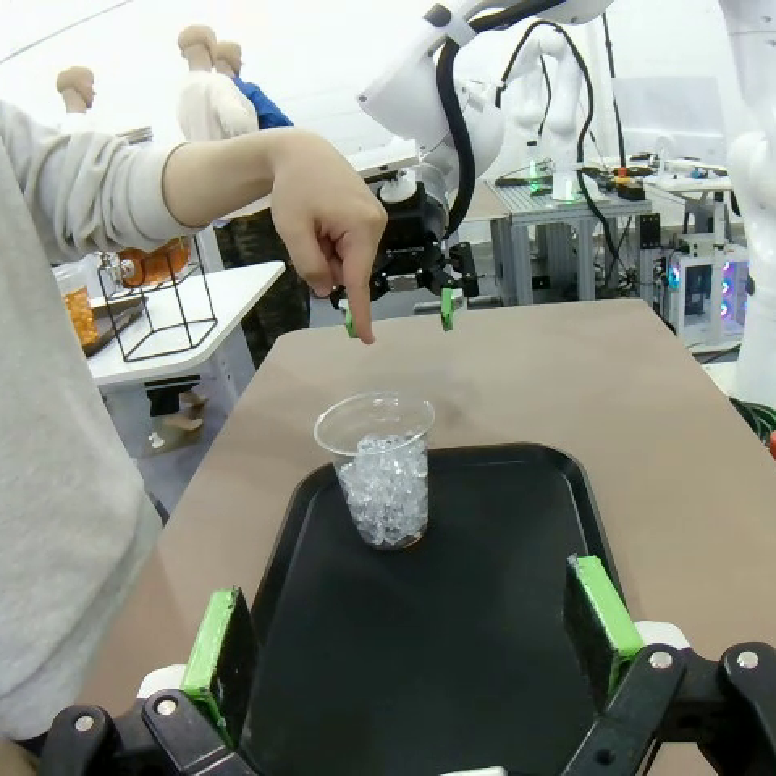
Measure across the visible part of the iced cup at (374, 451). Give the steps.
True size ≈ 12.5 cm
Endpoints: (374, 393), (374, 547)
Size in pixels = 547 − 393 = 154 px
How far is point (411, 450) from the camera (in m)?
0.422
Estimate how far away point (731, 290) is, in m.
2.370
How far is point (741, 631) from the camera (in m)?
0.331
